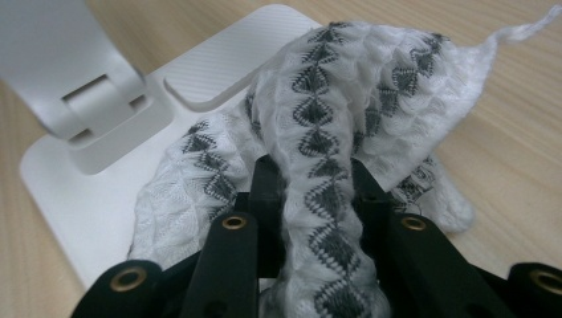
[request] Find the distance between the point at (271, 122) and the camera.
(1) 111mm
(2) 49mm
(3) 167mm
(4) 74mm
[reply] 4
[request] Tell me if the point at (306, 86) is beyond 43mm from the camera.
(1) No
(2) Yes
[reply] 2
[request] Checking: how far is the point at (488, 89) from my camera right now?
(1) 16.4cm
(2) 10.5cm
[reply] 1
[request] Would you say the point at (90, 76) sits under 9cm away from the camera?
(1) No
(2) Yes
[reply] 1
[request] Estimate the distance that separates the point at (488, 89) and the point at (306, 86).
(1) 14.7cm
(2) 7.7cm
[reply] 1
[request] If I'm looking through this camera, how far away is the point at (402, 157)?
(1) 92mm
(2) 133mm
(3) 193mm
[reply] 1
